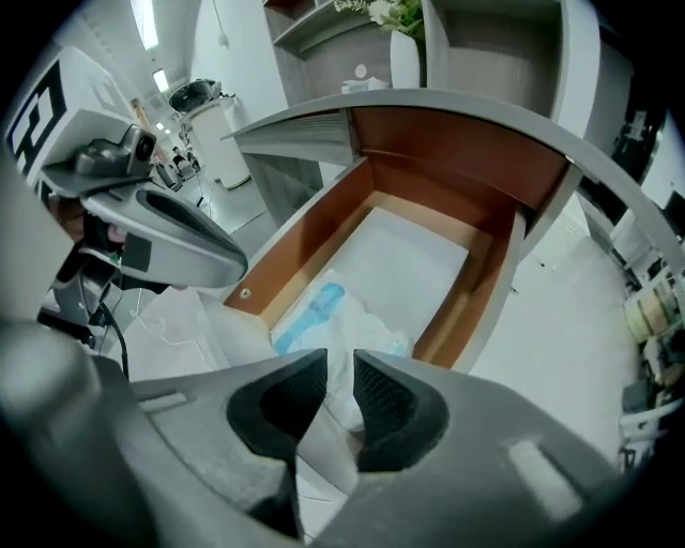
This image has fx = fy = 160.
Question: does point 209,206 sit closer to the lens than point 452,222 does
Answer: no

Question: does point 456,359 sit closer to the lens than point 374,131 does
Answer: yes

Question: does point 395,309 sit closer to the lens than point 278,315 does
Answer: yes

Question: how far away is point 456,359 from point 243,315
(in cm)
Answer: 19.0 centimeters

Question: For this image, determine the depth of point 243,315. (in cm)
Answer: 15.7 centimeters

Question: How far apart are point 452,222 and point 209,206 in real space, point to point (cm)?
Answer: 179.5 centimeters

